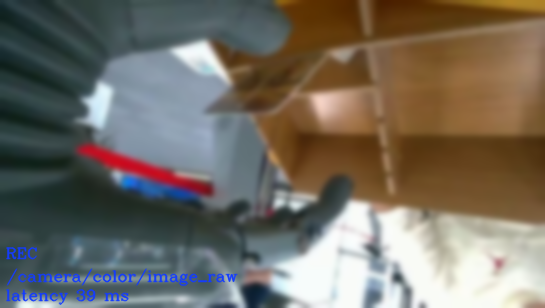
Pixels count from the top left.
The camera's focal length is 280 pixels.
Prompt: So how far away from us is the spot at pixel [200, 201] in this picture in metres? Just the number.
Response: 1.22

